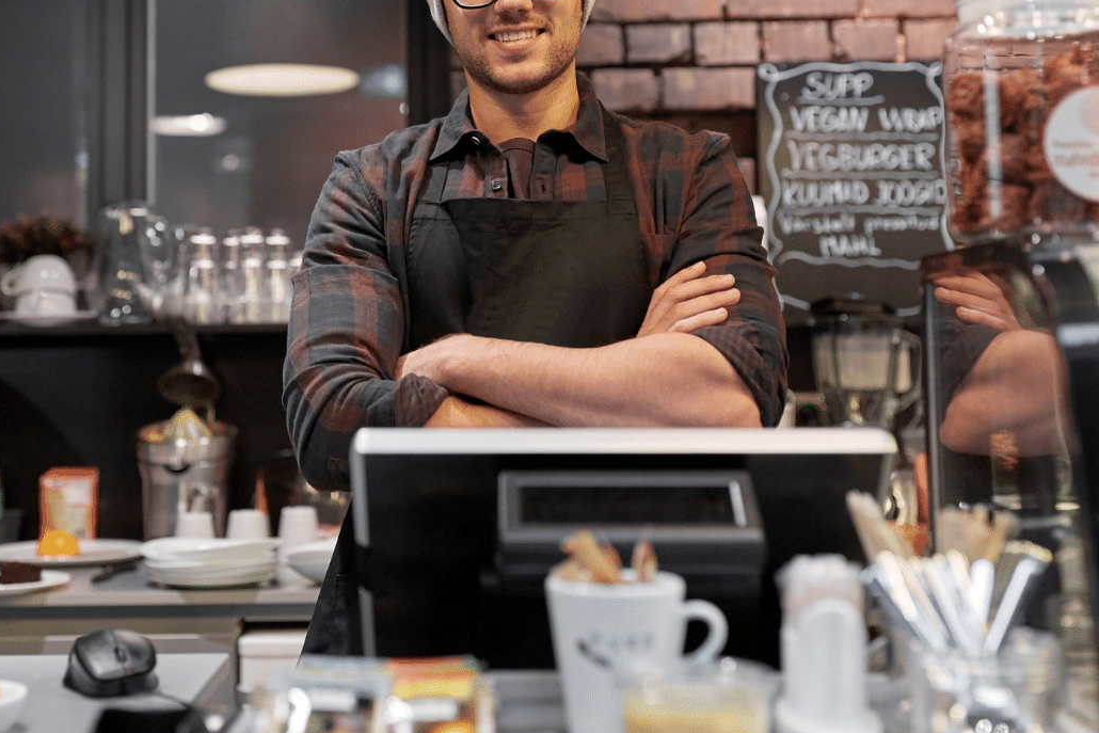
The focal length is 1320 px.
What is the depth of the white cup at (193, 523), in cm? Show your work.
Endpoints: (177, 524), (214, 524)
Physical span ≈ 7.6 cm
Span in pixels = 214 - 177 = 37 px
Distance = focal length * physical span / span in pixels = 1320 * 7.6 / 37 = 271.1 cm
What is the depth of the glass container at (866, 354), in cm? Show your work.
Endpoints: (866, 299), (866, 425)
Physical span ≈ 24.9 cm
Span in pixels = 425 - 299 = 126 px
Distance = focal length * physical span / span in pixels = 1320 * 24.9 / 126 = 260.9 cm
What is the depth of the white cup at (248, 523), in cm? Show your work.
Endpoints: (227, 523), (269, 523)
Physical span ≈ 8.6 cm
Span in pixels = 269 - 227 = 42 px
Distance = focal length * physical span / span in pixels = 1320 * 8.6 / 42 = 270.3 cm
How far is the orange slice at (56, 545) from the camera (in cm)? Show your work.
Endpoints: (37, 542), (79, 542)
Physical span ≈ 8.3 cm
Span in pixels = 79 - 37 = 42 px
Distance = focal length * physical span / span in pixels = 1320 * 8.3 / 42 = 260.9 cm
